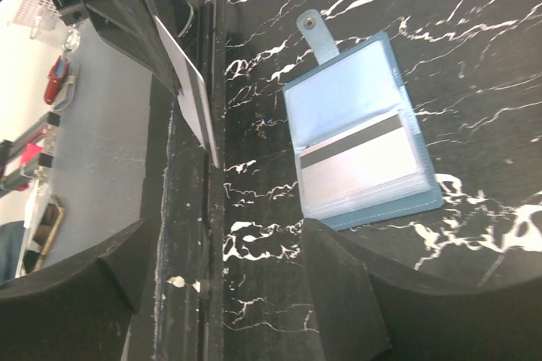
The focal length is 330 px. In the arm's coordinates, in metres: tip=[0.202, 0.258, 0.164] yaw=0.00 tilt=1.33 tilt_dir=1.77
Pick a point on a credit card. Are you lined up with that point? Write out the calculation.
Credit card: pixel (193, 98)
Where the gripper would land if lowered straight down: (340, 260)
Gap right in the picture ≈ -0.024 m
Gap up in the picture ≈ 0.084 m
Picture right, in the arm's axes = (cos(yaw), sin(yaw)) = (cos(0.00), sin(0.00)) = (1.000, 0.000)
Picture up, in the arm's axes = (-sin(yaw), cos(yaw)) = (0.000, 1.000)
Move = gap right × picture right + gap up × picture up = -0.024 × (1.000, 0.000) + 0.084 × (0.000, 1.000) = (-0.024, 0.084) m
Target = tip + move = (0.202, 0.258) + (-0.024, 0.084) = (0.178, 0.342) m
Length of the move = √((-0.024)² + 0.084²) = 0.087 m
Lined up (within 0.02 m)? 0.087 ≥ 0.02, so no
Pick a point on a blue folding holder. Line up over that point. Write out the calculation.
Blue folding holder: pixel (341, 98)
Where the gripper would land if lowered straight down: (340, 260)
Gap right in the picture ≈ 0.026 m
Gap up in the picture ≈ 0.134 m
Picture right, in the arm's axes = (cos(yaw), sin(yaw)) = (cos(0.00), sin(0.00)) = (1.000, 0.000)
Picture up, in the arm's axes = (-sin(yaw), cos(yaw)) = (0.000, 1.000)
Move = gap right × picture right + gap up × picture up = 0.026 × (1.000, 0.000) + 0.134 × (0.000, 1.000) = (0.026, 0.134) m
Target = tip + move = (0.202, 0.258) + (0.026, 0.134) = (0.228, 0.392) m
Length of the move = √(0.026² + 0.134²) = 0.136 m
Lined up before the move (within 0.02 m)? 0.136 ≥ 0.02, so no
